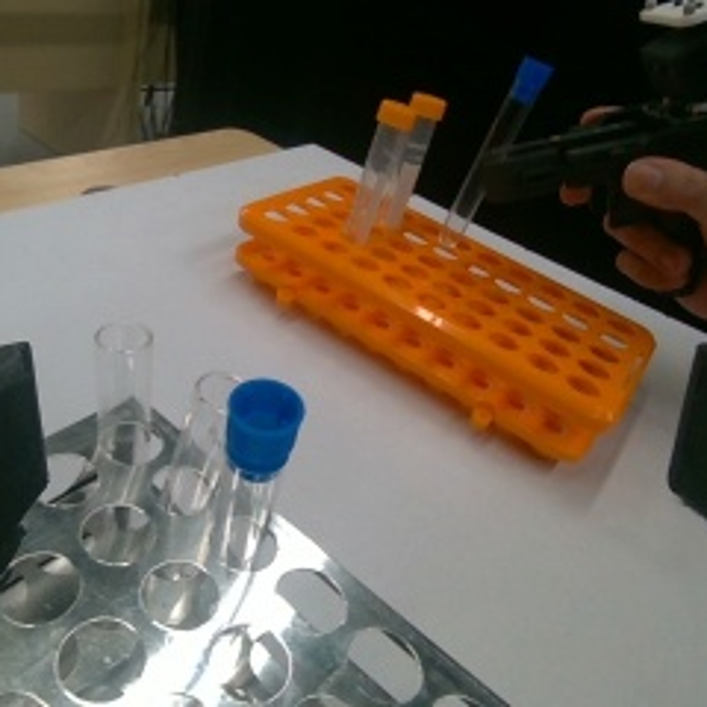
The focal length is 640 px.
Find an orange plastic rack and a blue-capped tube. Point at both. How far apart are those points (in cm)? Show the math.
Orange plastic rack: at (537, 357), depth ≈ 33.6 cm
Blue-capped tube: at (534, 75), depth ≈ 33.5 cm
Difference in the image plane ≈ 14.9 cm
Depth difference = 33.6 - 33.5 = 0.1 cm
Straight-line distance = √(difference in the image plane² + depth difference²) = √(14.9² + 0.1²) = 14.9 cm
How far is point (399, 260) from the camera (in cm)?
38.8
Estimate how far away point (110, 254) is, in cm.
41.5
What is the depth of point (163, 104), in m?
1.771
